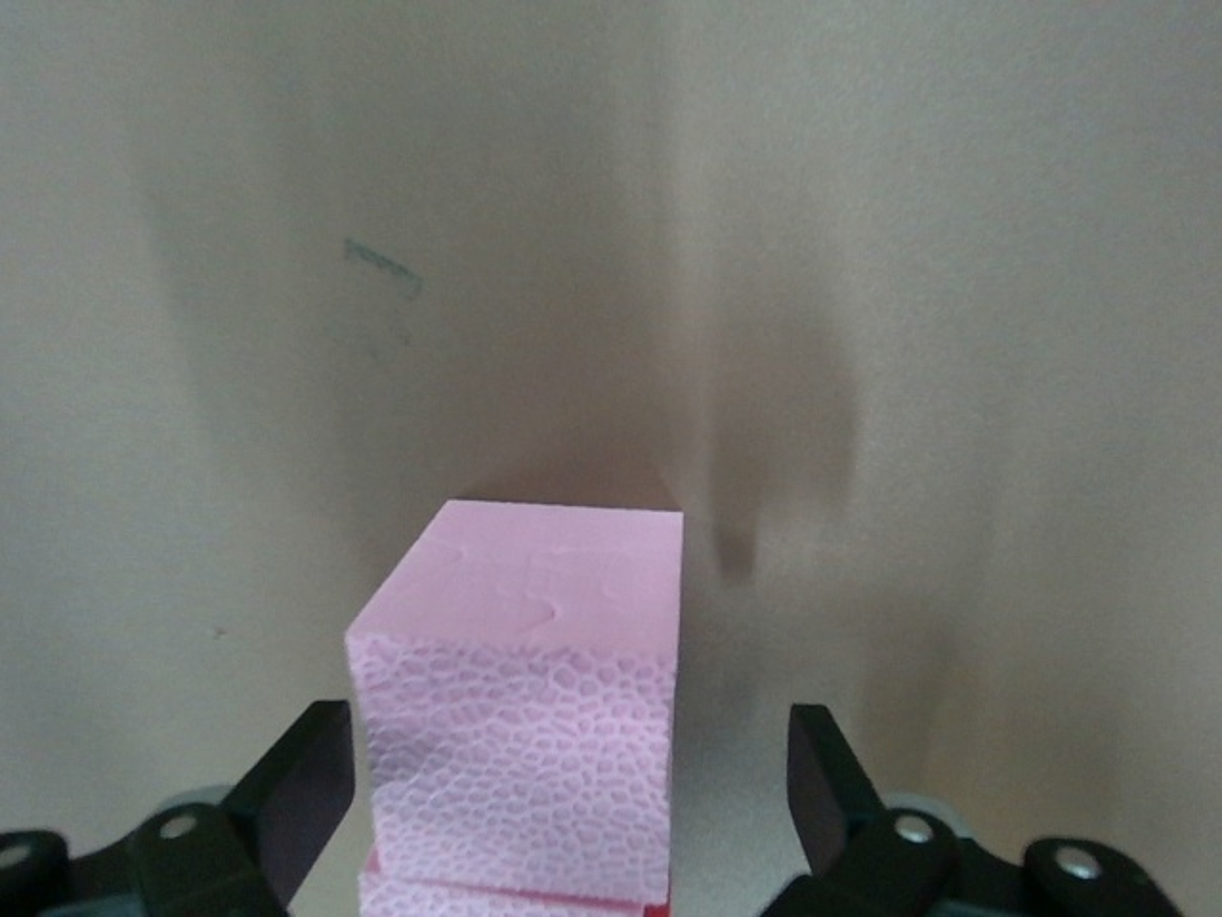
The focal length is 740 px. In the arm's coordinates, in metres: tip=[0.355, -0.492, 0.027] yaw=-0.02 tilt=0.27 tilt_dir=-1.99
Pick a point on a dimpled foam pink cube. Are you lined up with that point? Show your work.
Dimpled foam pink cube: at (526, 707)
Spot straight below the gripper: (570, 746)
Gap right in the picture ~ -0.004 m
Gap up in the picture ~ 0.028 m
Picture right, in the arm's axes = (cos(yaw), sin(yaw)) = (cos(-0.02), sin(-0.02)) = (1.000, -0.020)
Picture up, in the arm's axes = (-sin(yaw), cos(yaw)) = (0.020, 1.000)
Move = gap right * picture right + gap up * picture up = -0.004 * (1.000, -0.020) + 0.028 * (0.020, 1.000) = (-0.003, 0.028) m
Goal = tip + move = (0.355, -0.492) + (-0.003, 0.028) = (0.352, -0.464) m
Length of the move = sqrt((-0.003)**2 + 0.028**2) = 0.028 m
Lined up (within 0.02 m)? 0.028 >= 0.02, so no
